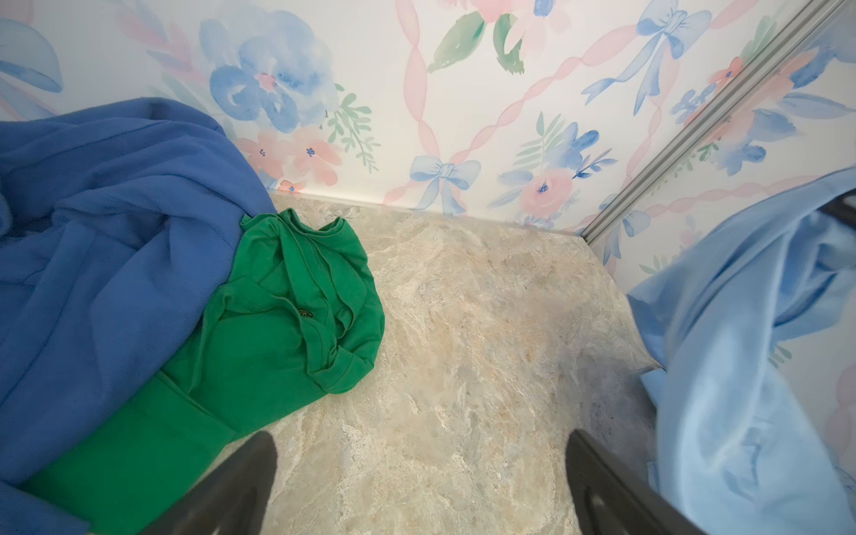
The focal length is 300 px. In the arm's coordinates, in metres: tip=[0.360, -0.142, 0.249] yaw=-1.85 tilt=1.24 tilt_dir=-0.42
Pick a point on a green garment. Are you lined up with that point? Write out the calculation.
Green garment: at (283, 342)
Where the gripper would land if lowered vertically: (316, 528)
Offset right in the picture ≈ -0.066 m
Offset up in the picture ≈ 0.133 m
Picture right, in the arm's axes = (cos(yaw), sin(yaw)) = (cos(-1.85), sin(-1.85)) = (-0.276, -0.961)
Picture up, in the arm's axes = (-sin(yaw), cos(yaw)) = (0.961, -0.276)
Move = offset right × picture right + offset up × picture up = -0.066 × (-0.276, -0.961) + 0.133 × (0.961, -0.276) = (0.146, 0.027) m
Target = tip + move = (0.360, -0.142) + (0.146, 0.027) = (0.506, -0.115) m
Length of the move = √(0.146² + 0.027²) = 0.148 m
Lined up (within 0.02 m)? 0.148 ≥ 0.02, so no
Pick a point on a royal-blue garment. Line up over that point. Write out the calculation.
Royal-blue garment: at (129, 186)
Where the gripper would land if lowered vertically: (316, 528)
Offset right in the picture ≈ -0.229 m
Offset up in the picture ≈ 0.219 m
Picture right, in the arm's axes = (cos(yaw), sin(yaw)) = (cos(-1.85), sin(-1.85)) = (-0.276, -0.961)
Picture up, in the arm's axes = (-sin(yaw), cos(yaw)) = (0.961, -0.276)
Move = offset right × picture right + offset up × picture up = -0.229 × (-0.276, -0.961) + 0.219 × (0.961, -0.276) = (0.274, 0.160) m
Target = tip + move = (0.360, -0.142) + (0.274, 0.160) = (0.634, 0.018) m
Length of the move = √(0.274² + 0.160²) = 0.317 m
Lined up before the move (within 0.02 m)? 0.317 ≥ 0.02, so no
